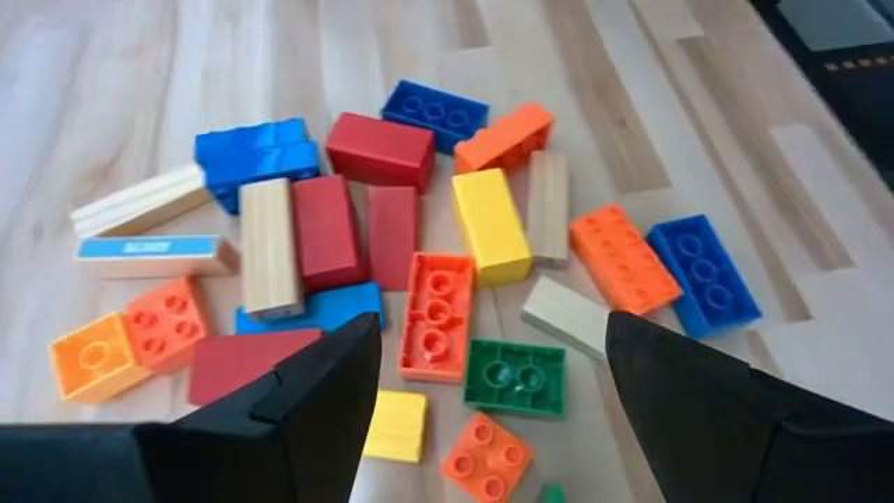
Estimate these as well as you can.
The blue block at (x=715, y=308) is not as close as the green block at (x=517, y=370) to which side edge of the photo, left or right?
A) right B) left
B

A person faces the camera. To push the blue block at (x=715, y=308) toward the small red block at (x=380, y=151), which way should they slide it, their right or left?
A) left B) right
B

Suppose a hand passes sideways just in front of the lens, blocking the blue brick at (x=333, y=306) later than the green block at (x=517, y=370). From which side, right or left, did it enter?
A) left B) right
B

